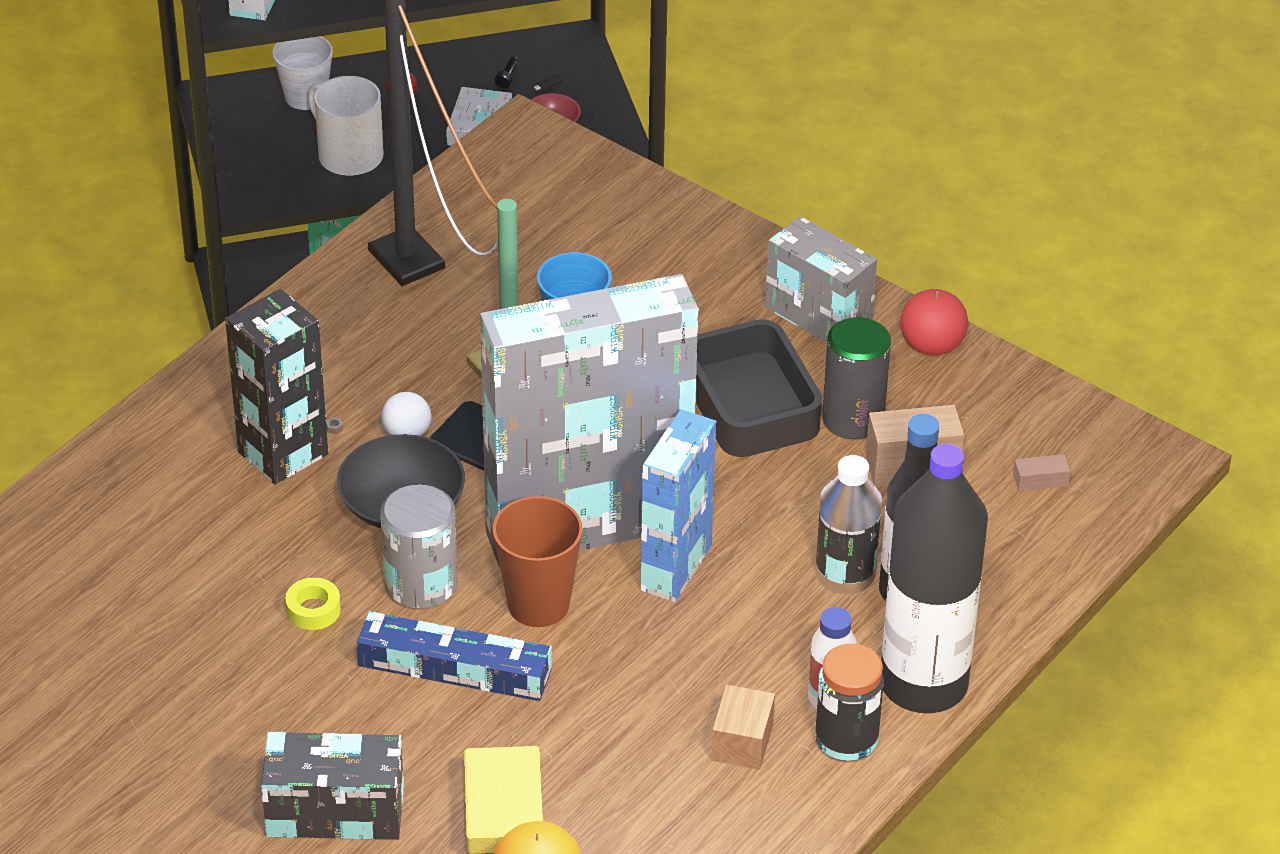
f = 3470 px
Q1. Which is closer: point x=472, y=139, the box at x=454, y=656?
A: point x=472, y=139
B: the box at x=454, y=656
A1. B

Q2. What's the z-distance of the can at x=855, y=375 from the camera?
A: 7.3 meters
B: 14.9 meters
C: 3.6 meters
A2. C

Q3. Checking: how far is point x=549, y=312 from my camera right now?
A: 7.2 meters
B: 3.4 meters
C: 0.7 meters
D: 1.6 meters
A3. B

